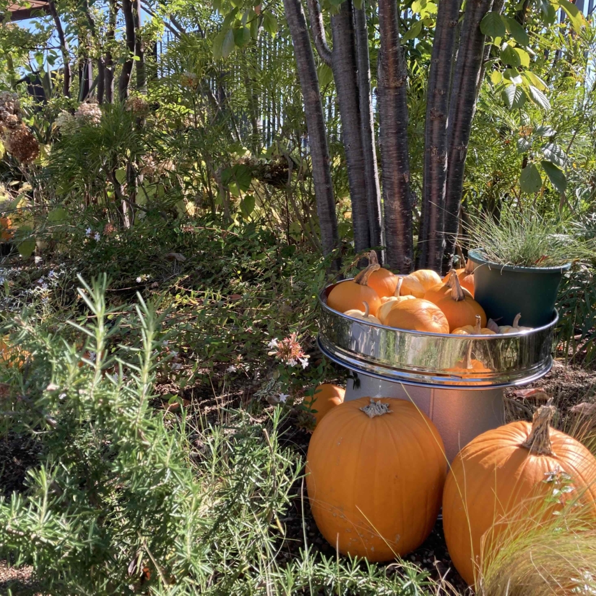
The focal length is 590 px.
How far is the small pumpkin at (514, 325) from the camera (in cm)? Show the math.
Edges: (498, 328), (532, 328)
Real size ≈ 8.8 cm
Size in pixels = 532 − 498 = 34 px
Depth = focal length × real size / size in pixels = 590 × 8.8 / 34 = 152.7 cm
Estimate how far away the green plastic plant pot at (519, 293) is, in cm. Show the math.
Edges: (474, 267), (570, 267)
Real size ≈ 26.2 cm
Size in pixels = 570 − 474 = 96 px
Depth = focal length × real size / size in pixels = 590 × 26.2 / 96 = 161.0 cm
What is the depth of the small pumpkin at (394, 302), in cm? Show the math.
Edges: (381, 322), (412, 295)
Real size ≈ 11.2 cm
Size in pixels = √((412 − 381)² + (322 − 295)²) = 41 px
Depth = focal length × real size / size in pixels = 590 × 11.2 / 41 = 161.2 cm
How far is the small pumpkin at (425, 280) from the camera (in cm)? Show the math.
Edges: (409, 275), (441, 282)
Real size ≈ 9.7 cm
Size in pixels = √((441 − 409)² + (282 − 275)²) = 33 px
Depth = focal length × real size / size in pixels = 590 × 9.7 / 33 = 173.4 cm
